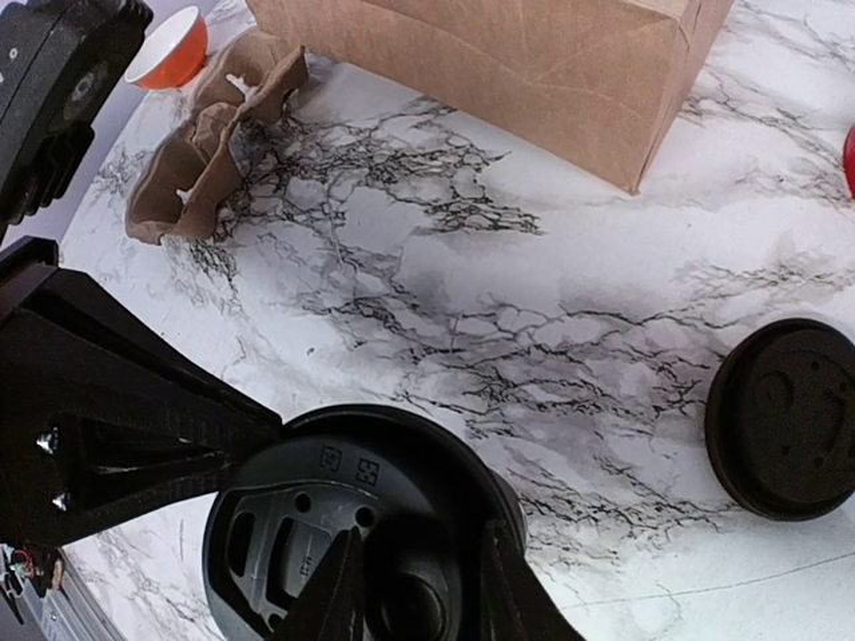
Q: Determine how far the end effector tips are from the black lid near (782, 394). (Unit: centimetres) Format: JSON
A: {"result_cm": 15.9}
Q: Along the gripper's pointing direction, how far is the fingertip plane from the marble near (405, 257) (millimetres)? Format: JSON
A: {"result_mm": 185}
